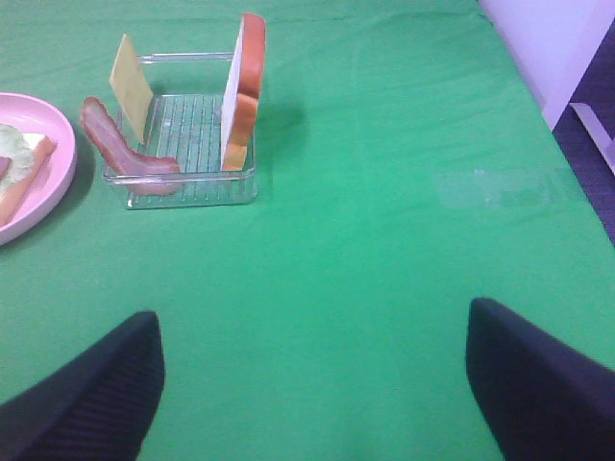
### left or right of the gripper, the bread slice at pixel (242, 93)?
left

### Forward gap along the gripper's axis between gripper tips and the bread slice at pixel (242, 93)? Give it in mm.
311

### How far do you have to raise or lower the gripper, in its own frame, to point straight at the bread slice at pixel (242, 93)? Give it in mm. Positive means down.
-23

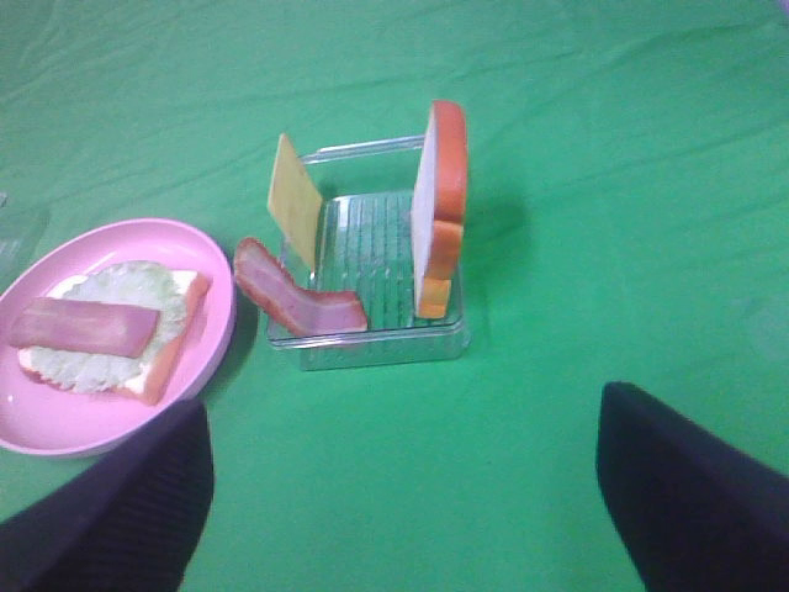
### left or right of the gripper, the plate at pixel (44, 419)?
left

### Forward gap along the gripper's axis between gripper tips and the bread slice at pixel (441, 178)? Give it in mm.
254

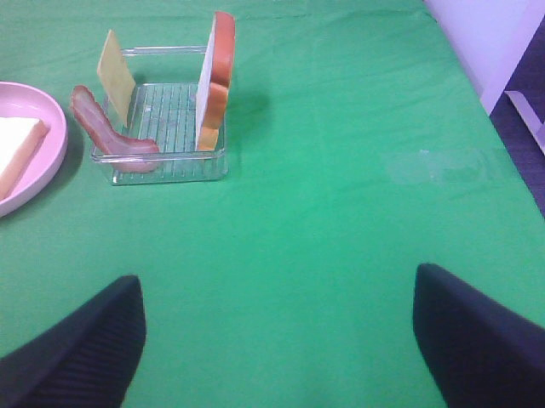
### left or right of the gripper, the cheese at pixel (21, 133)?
left

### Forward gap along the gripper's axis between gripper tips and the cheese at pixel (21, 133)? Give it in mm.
356

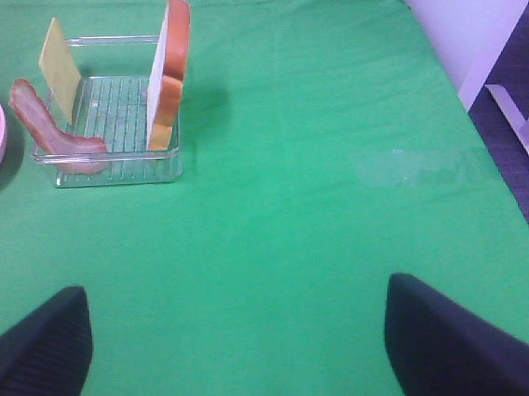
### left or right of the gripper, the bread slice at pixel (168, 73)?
left

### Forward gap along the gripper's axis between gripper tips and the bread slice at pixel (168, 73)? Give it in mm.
311

